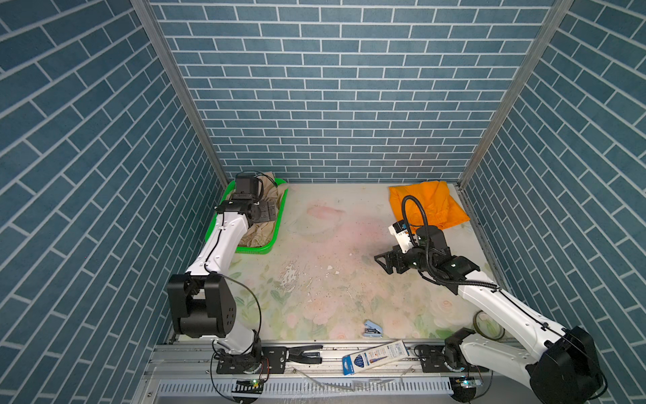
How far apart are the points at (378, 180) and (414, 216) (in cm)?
30.5
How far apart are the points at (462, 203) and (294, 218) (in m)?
0.80
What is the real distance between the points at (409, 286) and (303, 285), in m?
0.39
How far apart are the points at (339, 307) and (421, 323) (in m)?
0.28
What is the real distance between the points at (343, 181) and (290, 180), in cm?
27.6
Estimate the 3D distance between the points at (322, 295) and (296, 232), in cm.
29.8
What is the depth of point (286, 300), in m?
0.88
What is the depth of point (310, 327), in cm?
81.8
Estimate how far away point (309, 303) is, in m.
0.87
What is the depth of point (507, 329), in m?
0.48
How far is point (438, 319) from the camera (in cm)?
83.3
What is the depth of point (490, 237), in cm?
106.8
